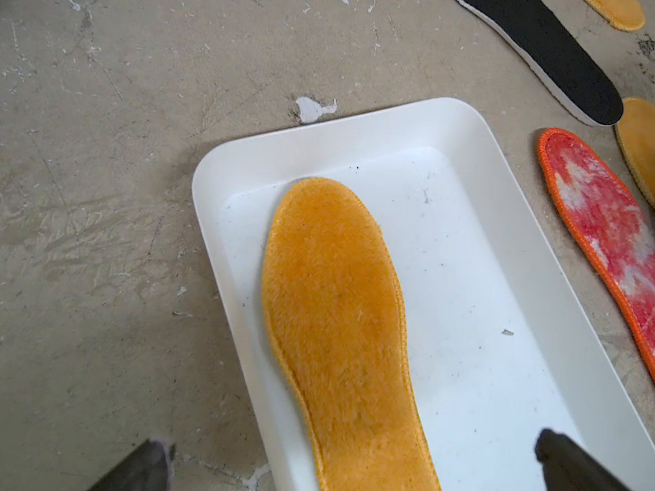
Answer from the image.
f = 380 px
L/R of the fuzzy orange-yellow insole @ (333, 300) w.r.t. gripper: left
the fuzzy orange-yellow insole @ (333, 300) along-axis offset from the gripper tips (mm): 117
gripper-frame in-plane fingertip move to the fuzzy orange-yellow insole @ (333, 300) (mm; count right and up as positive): (-16, -37)
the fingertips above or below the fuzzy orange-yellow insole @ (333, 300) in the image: below
